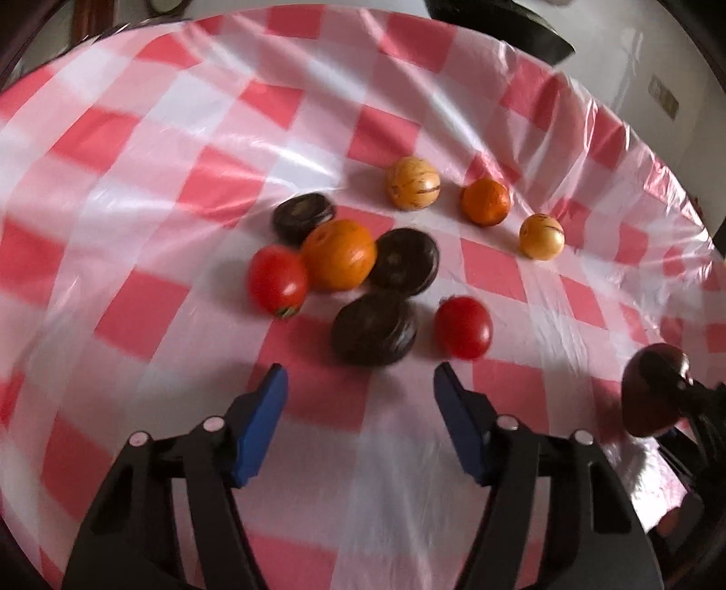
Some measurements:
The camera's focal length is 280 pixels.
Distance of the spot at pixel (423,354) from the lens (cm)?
14.7 cm.
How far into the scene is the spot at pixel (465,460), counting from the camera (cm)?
7.4 cm.
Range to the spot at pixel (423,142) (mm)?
223 mm.
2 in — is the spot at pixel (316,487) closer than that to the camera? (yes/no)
No.
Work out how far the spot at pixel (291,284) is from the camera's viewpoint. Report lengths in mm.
128 mm.
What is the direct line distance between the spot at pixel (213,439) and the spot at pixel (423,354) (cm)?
11.3 cm.
